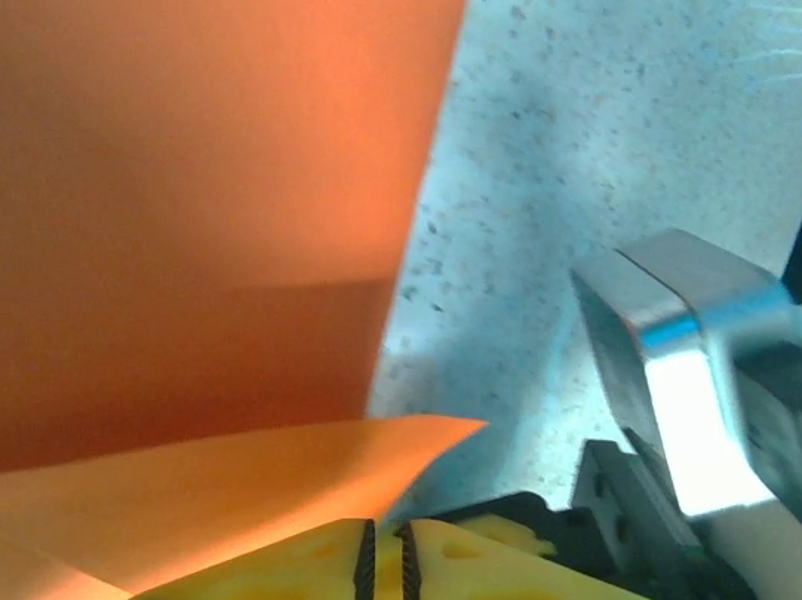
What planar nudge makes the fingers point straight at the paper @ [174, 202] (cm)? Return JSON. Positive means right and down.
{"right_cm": -3.0, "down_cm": -5.3}
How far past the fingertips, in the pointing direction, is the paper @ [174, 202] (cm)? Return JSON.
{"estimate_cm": 1.2}
